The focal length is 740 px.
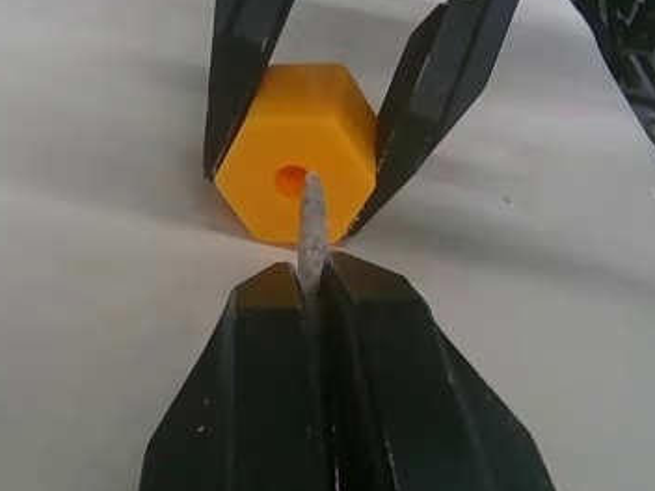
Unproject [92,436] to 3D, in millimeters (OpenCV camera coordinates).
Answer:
(-34, 27, 104)

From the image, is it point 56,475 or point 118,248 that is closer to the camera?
point 56,475

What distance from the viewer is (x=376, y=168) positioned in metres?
0.147

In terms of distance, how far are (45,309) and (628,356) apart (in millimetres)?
109

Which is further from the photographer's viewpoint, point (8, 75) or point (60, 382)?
point (8, 75)

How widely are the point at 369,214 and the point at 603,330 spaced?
0.052m

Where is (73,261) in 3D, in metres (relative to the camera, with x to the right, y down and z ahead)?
(-0.047, 0.003, 0.133)

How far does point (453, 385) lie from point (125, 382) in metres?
0.060

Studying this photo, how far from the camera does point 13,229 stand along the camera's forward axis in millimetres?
137

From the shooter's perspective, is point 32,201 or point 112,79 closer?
point 32,201

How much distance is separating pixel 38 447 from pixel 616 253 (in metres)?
0.137

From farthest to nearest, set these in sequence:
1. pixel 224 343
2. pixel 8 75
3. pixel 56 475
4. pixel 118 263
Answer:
pixel 8 75, pixel 118 263, pixel 56 475, pixel 224 343

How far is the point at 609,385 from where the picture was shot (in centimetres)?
14.0

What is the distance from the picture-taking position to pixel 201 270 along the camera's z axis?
0.139m

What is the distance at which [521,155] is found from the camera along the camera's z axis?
0.214 metres

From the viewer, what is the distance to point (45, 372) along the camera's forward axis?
0.111 m

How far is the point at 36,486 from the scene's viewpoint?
0.314ft

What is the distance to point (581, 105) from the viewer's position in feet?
0.847

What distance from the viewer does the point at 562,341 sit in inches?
5.81

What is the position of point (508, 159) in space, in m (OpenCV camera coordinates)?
(0.050, -0.024, 0.211)

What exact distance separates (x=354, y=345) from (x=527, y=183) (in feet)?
0.446

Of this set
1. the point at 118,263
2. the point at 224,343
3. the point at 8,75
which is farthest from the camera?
the point at 8,75

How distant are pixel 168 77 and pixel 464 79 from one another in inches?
3.78
